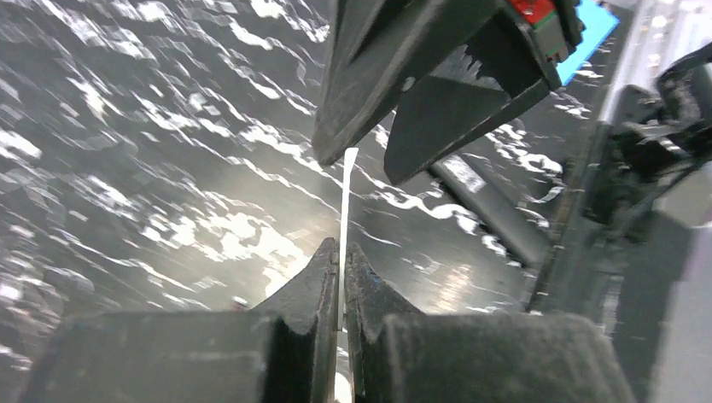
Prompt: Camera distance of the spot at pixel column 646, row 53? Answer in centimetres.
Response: 49.1 centimetres, roughly.

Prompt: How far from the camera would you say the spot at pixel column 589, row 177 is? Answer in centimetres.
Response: It's roughly 40.6 centimetres from the lens.

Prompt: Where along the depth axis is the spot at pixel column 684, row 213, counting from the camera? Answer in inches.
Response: Estimated at 15.9 inches.

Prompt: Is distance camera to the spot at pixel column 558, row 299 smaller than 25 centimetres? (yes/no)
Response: No.

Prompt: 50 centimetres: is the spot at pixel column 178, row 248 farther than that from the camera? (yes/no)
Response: No.

